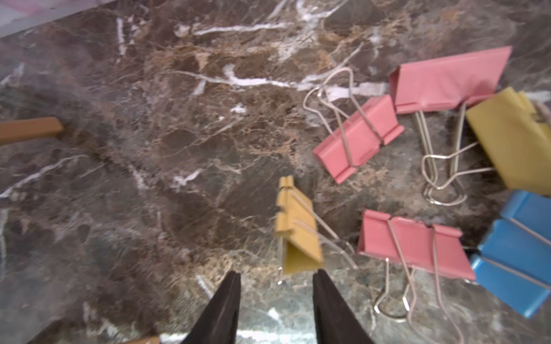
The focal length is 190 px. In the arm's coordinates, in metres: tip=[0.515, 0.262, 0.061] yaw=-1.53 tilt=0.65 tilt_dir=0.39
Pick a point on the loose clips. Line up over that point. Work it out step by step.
Loose clips: at (417, 247)
Where the gripper would land: (289, 258)
Offset right in the image ≈ 0.074 m
Offset up in the image ≈ 0.013 m
Image right, in the arm's axes = (cos(yaw), sin(yaw)) = (cos(-1.53), sin(-1.53)) = (0.041, -0.999)
Image up, in the arm's axes = (-sin(yaw), cos(yaw)) = (0.999, 0.041)
Move = offset right × image right + offset up × image up = 0.074 × (0.041, -0.999) + 0.013 × (0.999, 0.041) = (0.016, -0.073) m
Target = tip + move = (0.515, 0.262) + (0.016, -0.073) = (0.531, 0.189) m
Distance to move = √(0.016² + (-0.073)²) = 0.075 m
Lined up before moving (within 0.02 m)? 0.075 ≥ 0.02, so no
